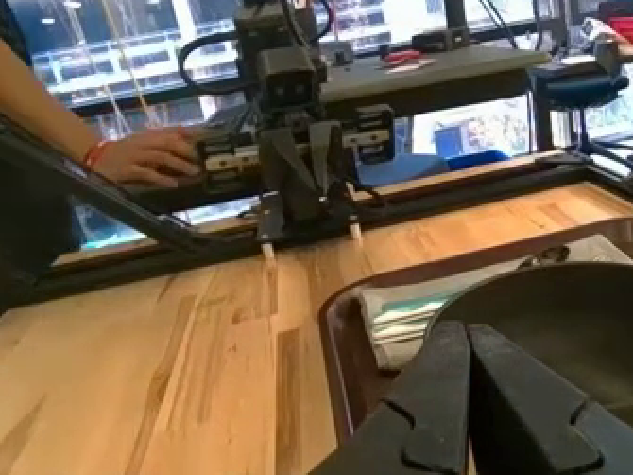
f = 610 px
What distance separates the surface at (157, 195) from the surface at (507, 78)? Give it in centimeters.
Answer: 55.7 centimeters
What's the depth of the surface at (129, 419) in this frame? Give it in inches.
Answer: 19.0 inches
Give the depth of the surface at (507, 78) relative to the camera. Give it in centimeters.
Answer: 94.7 centimeters
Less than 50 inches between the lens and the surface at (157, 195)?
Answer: Yes
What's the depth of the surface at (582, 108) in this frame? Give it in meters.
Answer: 2.847 meters
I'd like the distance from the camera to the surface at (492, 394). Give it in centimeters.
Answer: 7.8 centimeters
